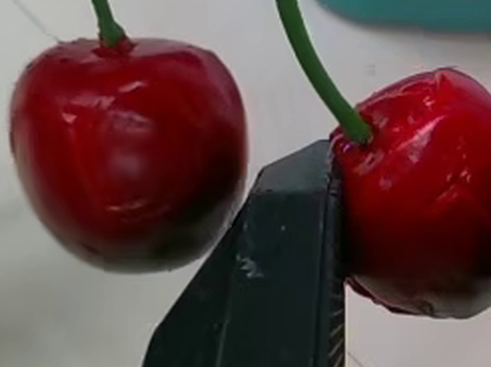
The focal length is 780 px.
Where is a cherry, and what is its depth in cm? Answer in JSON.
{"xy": [436, 184], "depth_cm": 8.4}
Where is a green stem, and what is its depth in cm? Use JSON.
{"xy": [108, 30], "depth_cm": 9.9}
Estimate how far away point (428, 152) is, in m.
0.086
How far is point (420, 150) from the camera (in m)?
0.086
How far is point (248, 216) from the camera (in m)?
0.079
